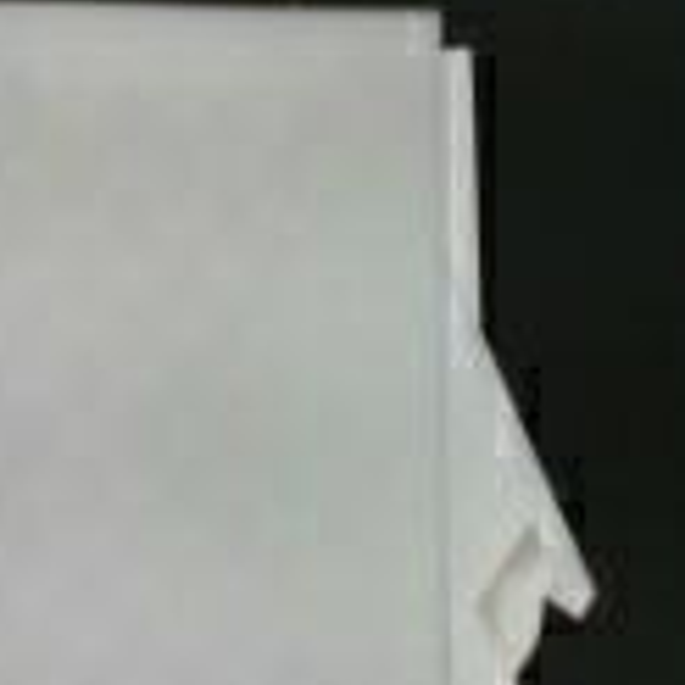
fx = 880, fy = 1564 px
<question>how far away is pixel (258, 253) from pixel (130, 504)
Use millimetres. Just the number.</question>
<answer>21</answer>
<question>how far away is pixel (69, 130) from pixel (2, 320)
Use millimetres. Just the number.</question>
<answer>13</answer>
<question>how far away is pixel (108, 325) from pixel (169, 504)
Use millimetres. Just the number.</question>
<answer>13</answer>
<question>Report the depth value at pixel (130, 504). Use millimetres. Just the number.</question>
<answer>95</answer>
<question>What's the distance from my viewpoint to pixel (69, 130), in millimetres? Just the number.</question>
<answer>95</answer>
